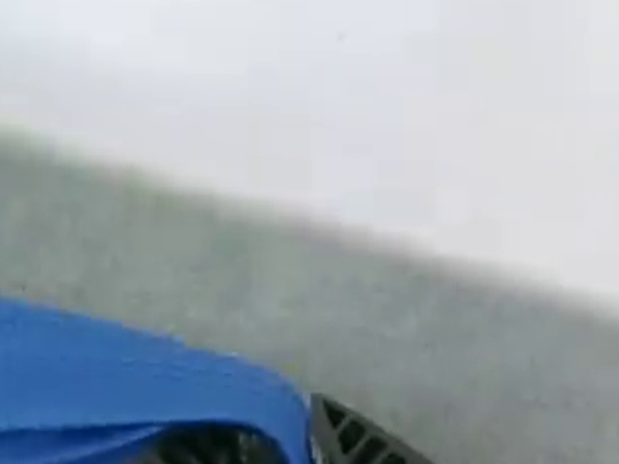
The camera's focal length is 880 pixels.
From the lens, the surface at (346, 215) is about 48.0 centimeters away.
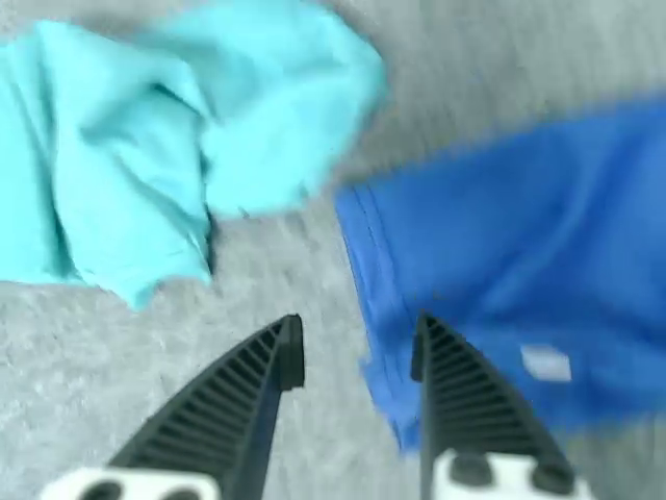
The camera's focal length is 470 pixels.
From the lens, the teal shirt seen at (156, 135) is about 21.3 centimeters away.
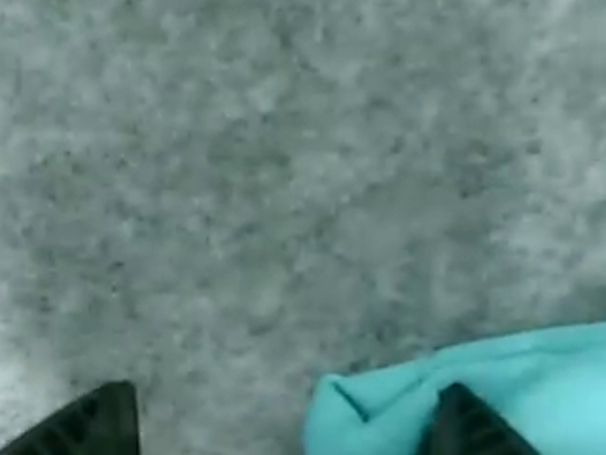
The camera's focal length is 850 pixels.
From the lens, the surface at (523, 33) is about 11.4 centimeters away.
